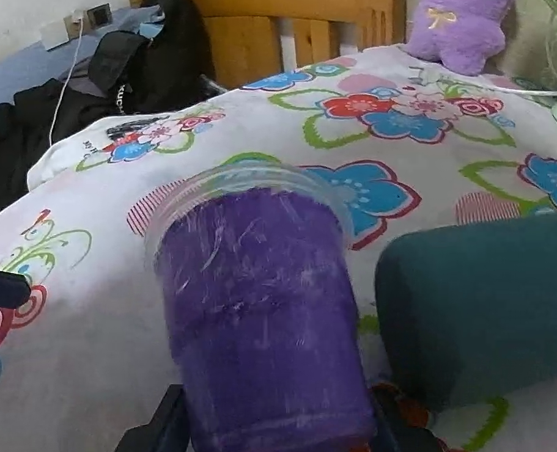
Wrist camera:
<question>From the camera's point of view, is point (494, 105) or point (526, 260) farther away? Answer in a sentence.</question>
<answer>Point (494, 105) is more distant.</answer>
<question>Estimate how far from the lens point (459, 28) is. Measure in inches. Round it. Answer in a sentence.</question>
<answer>Point (459, 28) sits about 16 inches away.</answer>
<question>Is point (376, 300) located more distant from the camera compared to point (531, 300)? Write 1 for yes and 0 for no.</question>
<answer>1</answer>
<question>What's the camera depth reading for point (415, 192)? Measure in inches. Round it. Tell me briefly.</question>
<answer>Around 9 inches.</answer>
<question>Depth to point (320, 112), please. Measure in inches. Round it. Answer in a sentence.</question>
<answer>Its depth is about 13 inches.</answer>
